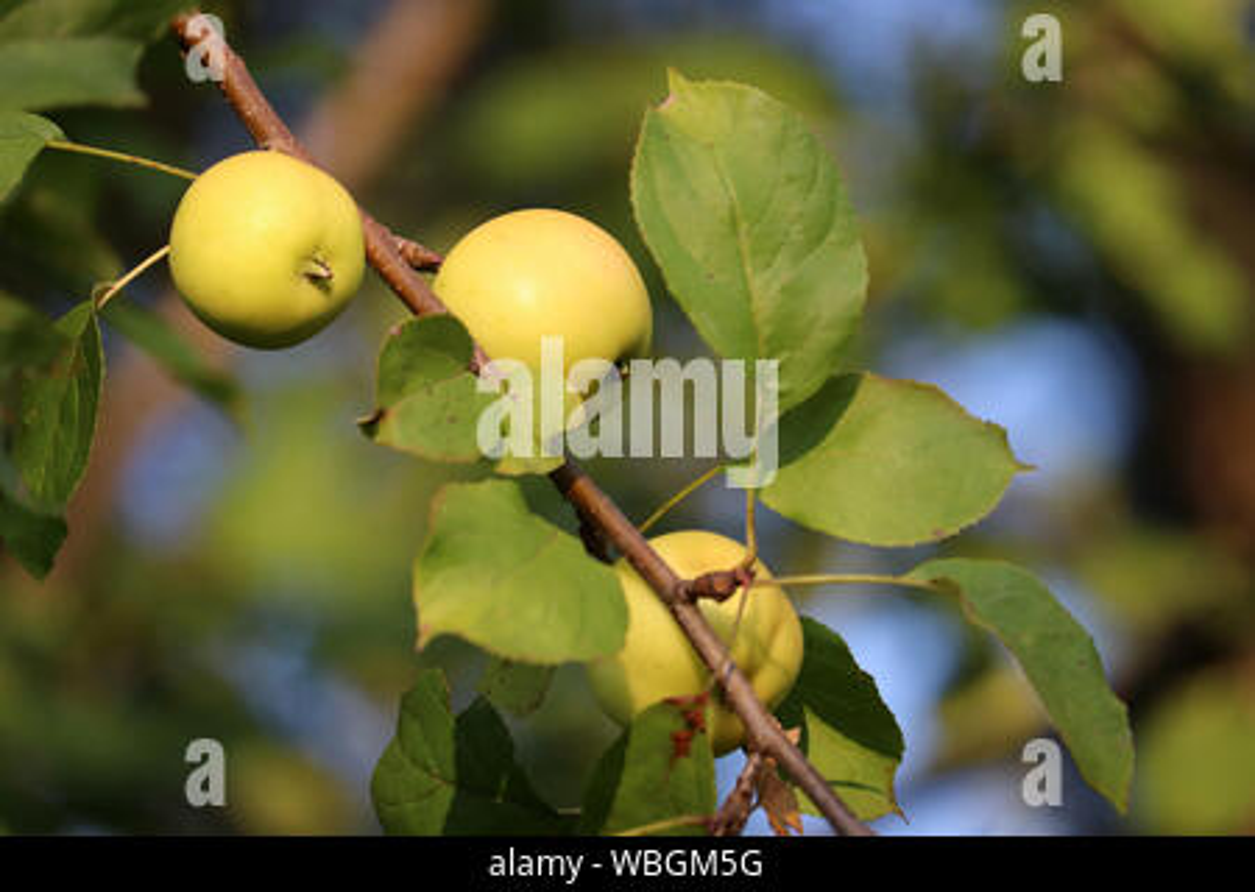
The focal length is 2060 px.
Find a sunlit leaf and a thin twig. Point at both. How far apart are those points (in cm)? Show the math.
Sunlit leaf: at (751, 229), depth ≈ 48.5 cm
Thin twig: at (564, 478), depth ≈ 46.2 cm
Difference in the image plane ≈ 7.2 cm
Depth difference = 48.5 - 46.2 = 2.3 cm
Straight-line distance = √(difference in the image plane² + depth difference²) = √(7.2² + 2.3²) = 7.6 cm
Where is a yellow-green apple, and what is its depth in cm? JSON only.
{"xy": [266, 249], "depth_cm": 46.1}
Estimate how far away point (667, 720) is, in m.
0.459
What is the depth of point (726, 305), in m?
0.485
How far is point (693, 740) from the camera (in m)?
0.458
